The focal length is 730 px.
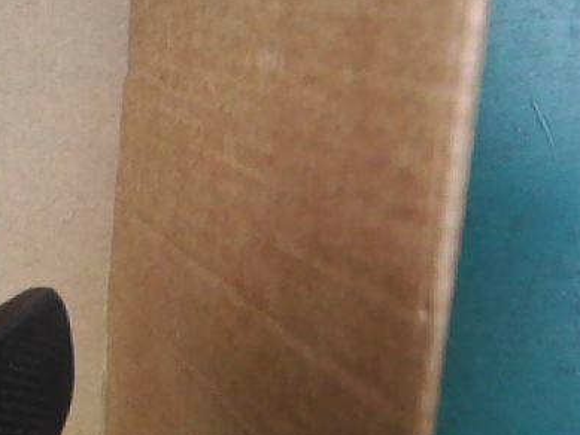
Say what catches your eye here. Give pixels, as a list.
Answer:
- cover [297, 108]

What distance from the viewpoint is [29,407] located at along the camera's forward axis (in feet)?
0.371

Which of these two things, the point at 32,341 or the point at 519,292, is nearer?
the point at 32,341

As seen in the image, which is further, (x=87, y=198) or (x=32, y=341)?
(x=87, y=198)

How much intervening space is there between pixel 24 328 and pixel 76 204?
0.105 m

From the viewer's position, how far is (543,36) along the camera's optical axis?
0.579 feet

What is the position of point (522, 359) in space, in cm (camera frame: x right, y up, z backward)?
(6.1, -3.7, -19.4)

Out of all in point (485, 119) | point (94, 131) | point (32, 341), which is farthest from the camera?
point (94, 131)

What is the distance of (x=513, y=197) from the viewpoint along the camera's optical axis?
18.6 cm

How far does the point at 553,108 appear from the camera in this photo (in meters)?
0.179

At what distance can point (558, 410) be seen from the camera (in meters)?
0.194

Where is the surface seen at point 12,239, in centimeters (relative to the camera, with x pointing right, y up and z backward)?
(-7.8, -0.6, -21.7)

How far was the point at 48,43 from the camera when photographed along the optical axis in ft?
0.668

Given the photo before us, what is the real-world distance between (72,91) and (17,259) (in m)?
0.051

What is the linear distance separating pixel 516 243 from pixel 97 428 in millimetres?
130

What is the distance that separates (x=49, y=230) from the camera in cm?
21.4

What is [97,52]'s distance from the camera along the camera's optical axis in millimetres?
201
